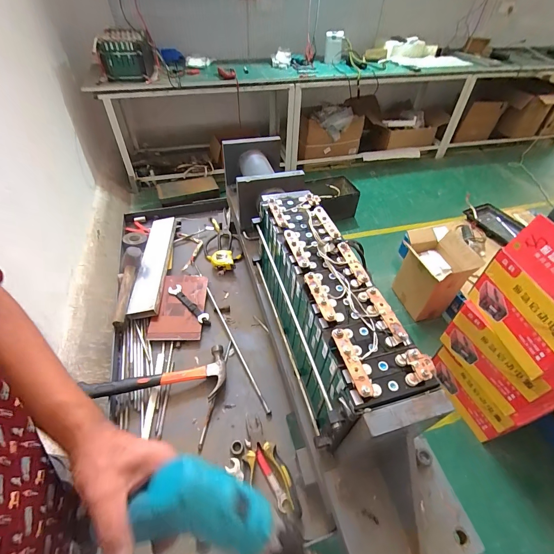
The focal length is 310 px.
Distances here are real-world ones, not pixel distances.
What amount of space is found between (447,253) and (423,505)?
136.8 cm

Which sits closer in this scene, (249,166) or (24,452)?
(24,452)

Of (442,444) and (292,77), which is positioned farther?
(292,77)

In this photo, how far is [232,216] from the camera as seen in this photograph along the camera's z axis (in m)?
1.081

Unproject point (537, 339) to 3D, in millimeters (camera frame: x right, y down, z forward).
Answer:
(788, 189, 926)

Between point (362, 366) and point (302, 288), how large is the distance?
0.596ft

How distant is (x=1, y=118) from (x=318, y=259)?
1217mm

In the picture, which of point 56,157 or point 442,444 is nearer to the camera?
point 442,444

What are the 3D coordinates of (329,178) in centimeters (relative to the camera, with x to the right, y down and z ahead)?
(39.1, -73.3, 226.0)

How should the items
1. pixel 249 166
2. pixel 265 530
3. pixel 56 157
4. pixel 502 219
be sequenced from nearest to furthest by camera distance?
pixel 265 530 → pixel 249 166 → pixel 56 157 → pixel 502 219

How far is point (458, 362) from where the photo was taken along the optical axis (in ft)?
4.167

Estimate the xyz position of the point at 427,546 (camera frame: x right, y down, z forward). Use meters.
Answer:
(0.224, 0.401, 0.465)

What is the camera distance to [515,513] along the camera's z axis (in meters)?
1.151

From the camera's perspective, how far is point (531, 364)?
37.76 inches

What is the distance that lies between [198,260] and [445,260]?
1.278m

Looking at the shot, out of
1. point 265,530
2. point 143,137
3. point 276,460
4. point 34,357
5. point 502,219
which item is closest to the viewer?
point 265,530

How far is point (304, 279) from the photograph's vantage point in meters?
0.558

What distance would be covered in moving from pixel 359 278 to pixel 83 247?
1.565 metres

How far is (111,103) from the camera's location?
1.945 m

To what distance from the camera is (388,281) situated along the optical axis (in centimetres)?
185.7

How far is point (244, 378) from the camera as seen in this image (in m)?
0.748

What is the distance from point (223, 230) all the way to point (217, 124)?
1.795m

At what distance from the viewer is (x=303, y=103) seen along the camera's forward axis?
243.1 cm
